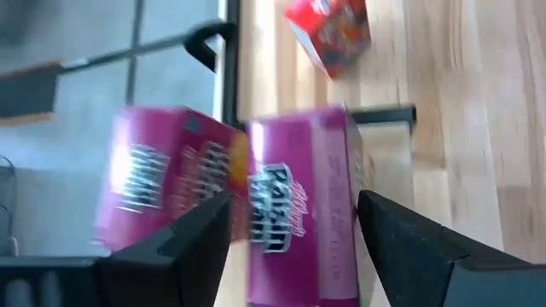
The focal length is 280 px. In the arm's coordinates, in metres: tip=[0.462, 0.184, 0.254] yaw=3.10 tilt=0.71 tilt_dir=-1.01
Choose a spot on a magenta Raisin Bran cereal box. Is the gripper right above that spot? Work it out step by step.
Magenta Raisin Bran cereal box: at (305, 145)
Where the gripper would land: (300, 204)
Gap right in the image ≈ 0.010 m
Gap up in the image ≈ 0.018 m
Image right, in the arm's axes = (cos(yaw), sin(yaw)) = (cos(3.10), sin(3.10)) = (-0.999, 0.042)
Image up, in the arm's axes = (-sin(yaw), cos(yaw)) = (-0.042, -0.999)
Move = gap right * image right + gap up * image up = 0.010 * (-0.999, 0.042) + 0.018 * (-0.042, -0.999) = (-0.011, -0.018) m
New position = tip + move = (0.462, 0.184) + (-0.011, -0.018) = (0.451, 0.166) m
Length of the move = sqrt((-0.011)^2 + (-0.018)^2) = 0.021 m
Lined up (within 0.02 m)? 0.021 >= 0.02, so no
